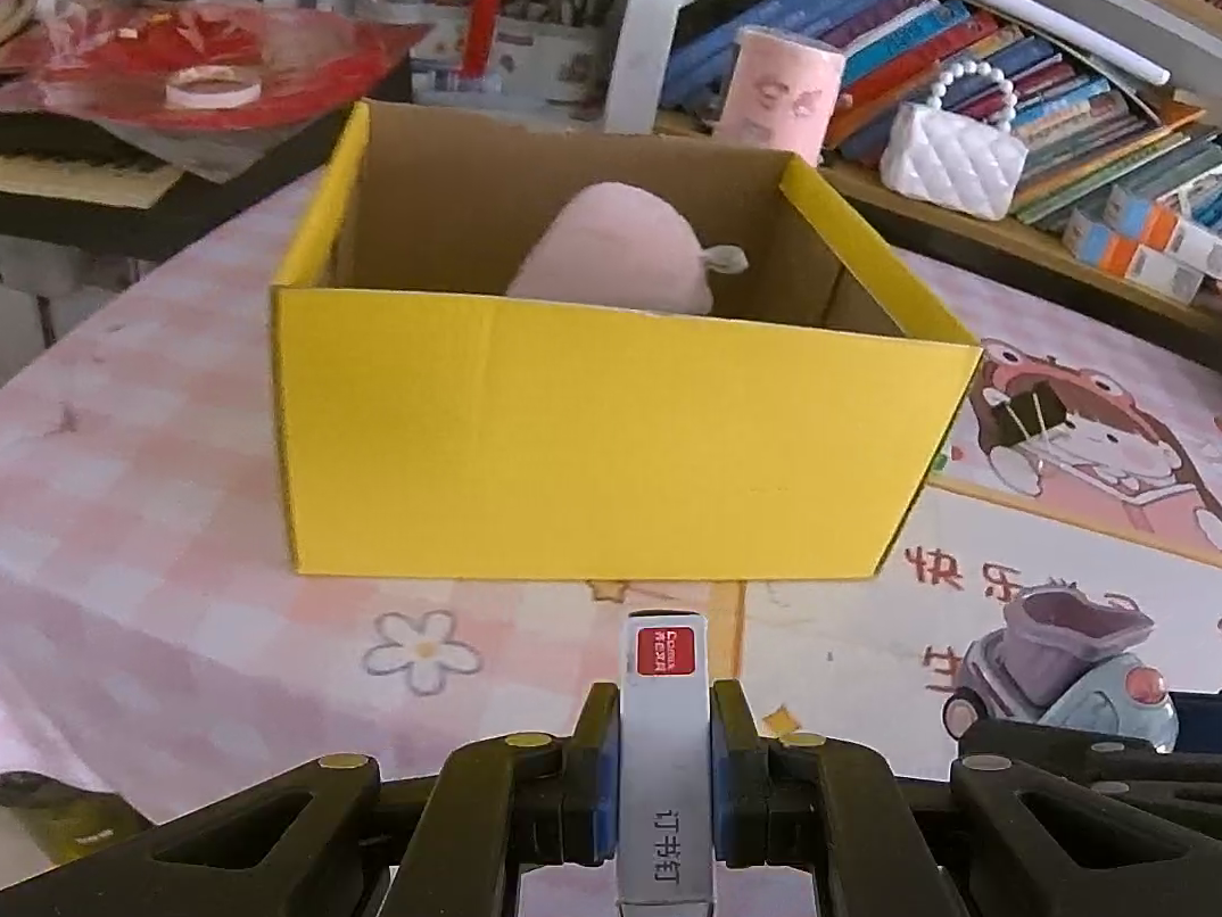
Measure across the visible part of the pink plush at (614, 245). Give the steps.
Actual span: about 9.6 cm
Edge pixels: (540, 237), (749, 261)
Span in pixels = sqrt((749 - 540)^2 + (261 - 237)^2) = 210 px
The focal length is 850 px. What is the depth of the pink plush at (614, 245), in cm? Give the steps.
Distance from the camera = focal length * actual span / span in pixels = 850 * 9.6 / 210 = 38.9 cm
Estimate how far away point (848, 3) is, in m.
0.676
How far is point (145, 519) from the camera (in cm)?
28.9
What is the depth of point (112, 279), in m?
0.913
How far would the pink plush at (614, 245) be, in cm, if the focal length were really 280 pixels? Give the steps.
Distance from the camera = focal length * actual span / span in pixels = 280 * 9.6 / 210 = 12.8 cm
